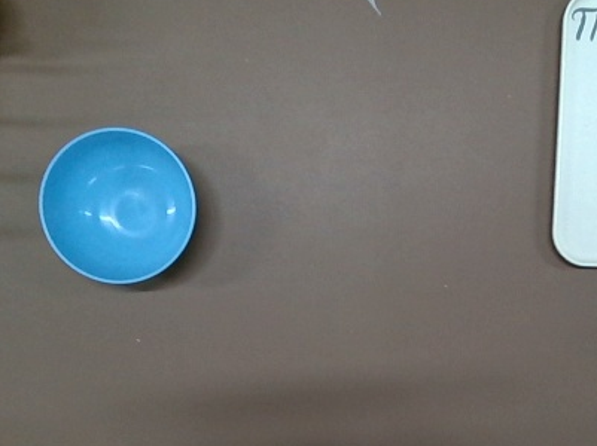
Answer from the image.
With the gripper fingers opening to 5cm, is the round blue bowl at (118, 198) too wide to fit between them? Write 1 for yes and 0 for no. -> 1
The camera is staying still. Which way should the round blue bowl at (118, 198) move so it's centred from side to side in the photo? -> right
